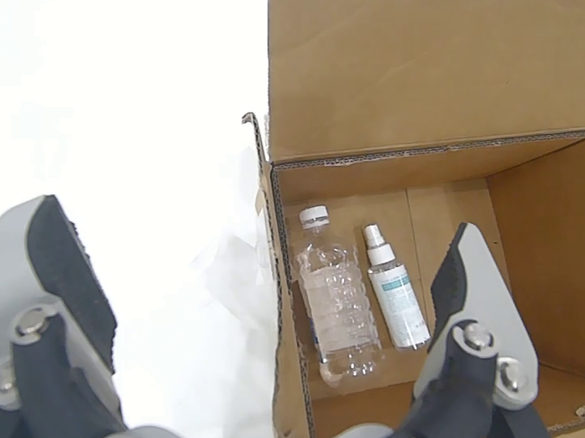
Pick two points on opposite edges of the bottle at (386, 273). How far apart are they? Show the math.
Physical size ≈ 14.0 cm
Edge pixels: (369, 225), (415, 348)
Apparent size = √((415 - 369)² + (348 - 225)²) = 131 px
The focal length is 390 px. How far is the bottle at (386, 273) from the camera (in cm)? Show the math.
Distance from the camera = focal length · physical size / apparent size = 390 · 14.0 / 131 = 41.7 cm
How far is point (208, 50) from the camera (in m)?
0.476
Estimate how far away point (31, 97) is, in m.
0.446
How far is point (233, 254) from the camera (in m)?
0.441
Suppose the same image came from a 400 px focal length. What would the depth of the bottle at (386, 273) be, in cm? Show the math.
Distance from the camera = focal length · physical size / apparent size = 400 · 14.0 / 131 = 42.7 cm
